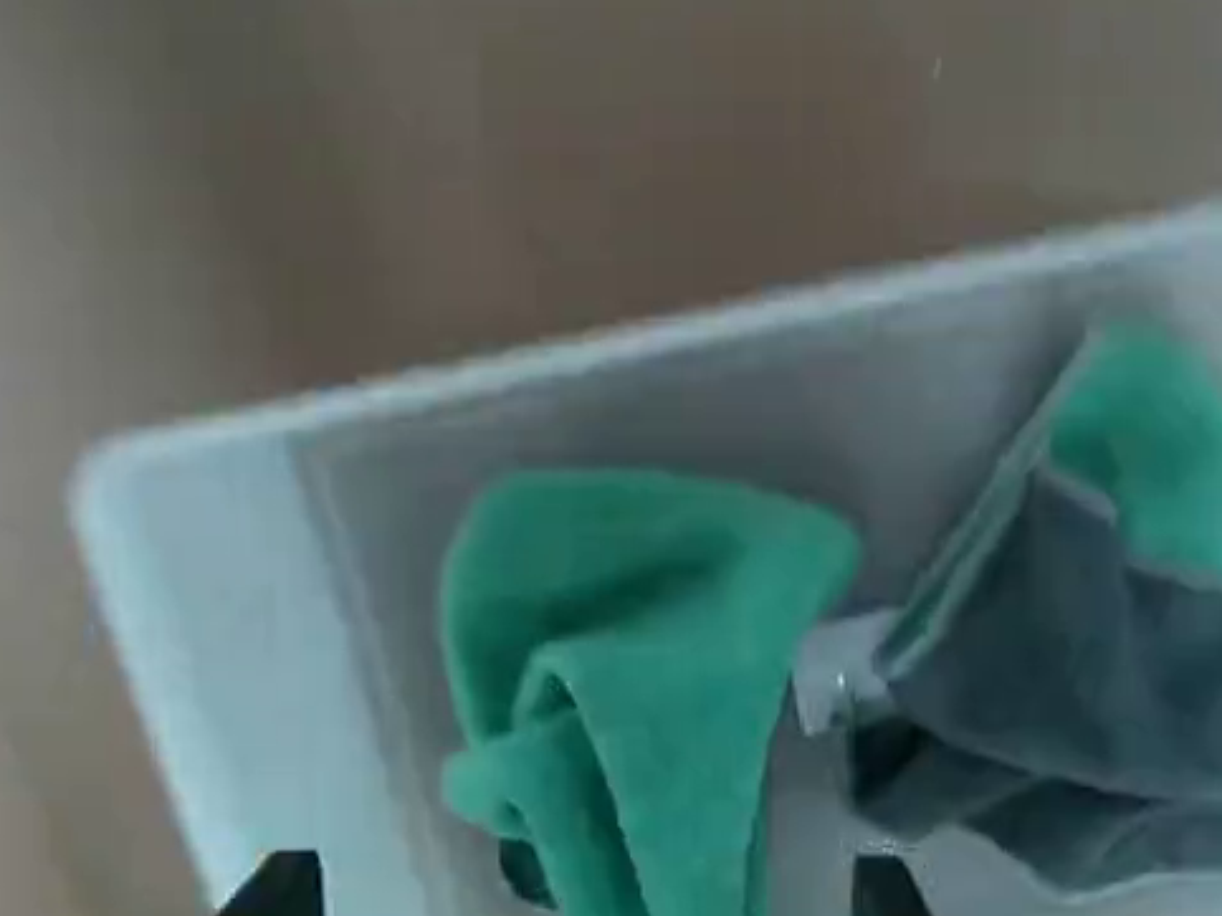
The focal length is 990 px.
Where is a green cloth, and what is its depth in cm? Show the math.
Position in the image: (641, 722)
Edge pixels: (561, 907), (674, 474)
Size in pixels = √((674 - 561)² + (907 - 474)²) = 448 px
Real size ≈ 12.3 cm
Depth = focal length × real size / size in pixels = 990 × 12.3 / 448 = 27.2 cm
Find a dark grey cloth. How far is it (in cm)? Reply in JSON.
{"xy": [1124, 694], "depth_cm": 26.1}
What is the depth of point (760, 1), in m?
0.251
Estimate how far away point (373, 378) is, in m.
0.273
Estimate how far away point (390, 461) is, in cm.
27.9
